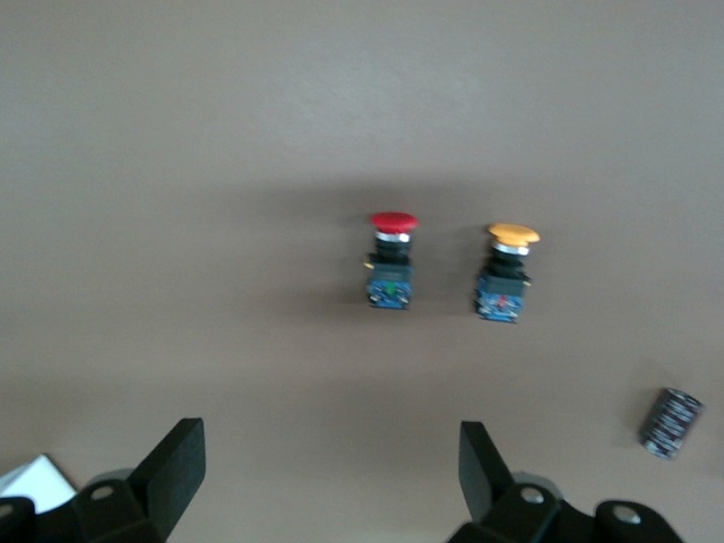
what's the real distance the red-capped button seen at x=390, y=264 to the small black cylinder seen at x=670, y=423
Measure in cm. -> about 30.9 centimeters
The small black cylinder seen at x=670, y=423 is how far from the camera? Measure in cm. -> about 40.9 centimeters
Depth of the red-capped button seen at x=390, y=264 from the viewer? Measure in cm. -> about 36.2 centimeters
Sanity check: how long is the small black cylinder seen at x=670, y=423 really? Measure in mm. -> about 66 millimeters
